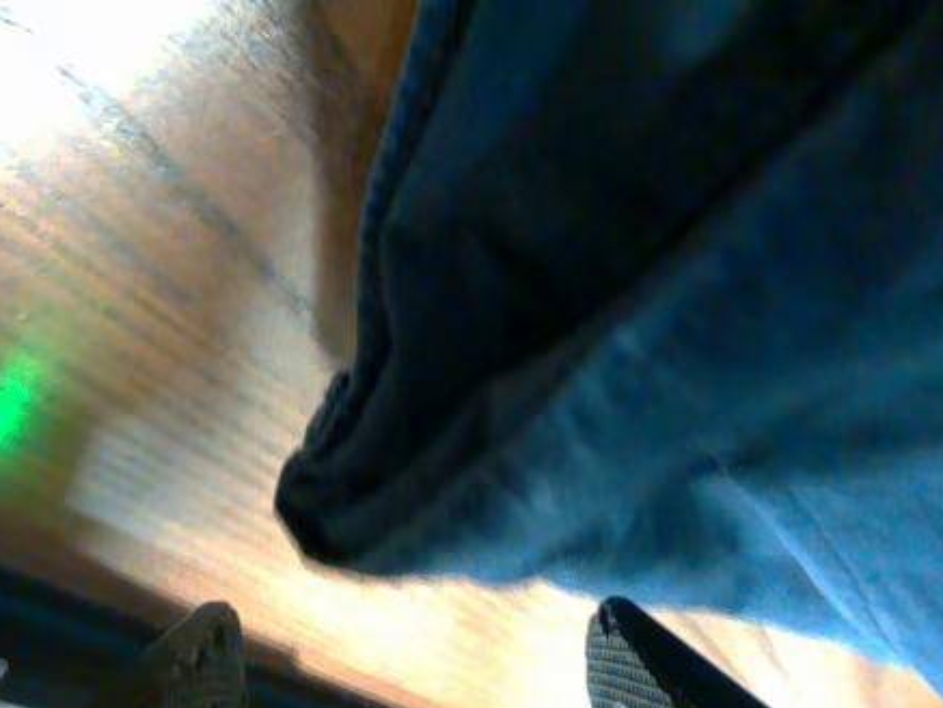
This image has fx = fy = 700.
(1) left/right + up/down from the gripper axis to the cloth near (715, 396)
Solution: right by 40 millimeters, then up by 31 millimeters
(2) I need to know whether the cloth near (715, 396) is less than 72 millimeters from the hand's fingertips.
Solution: yes
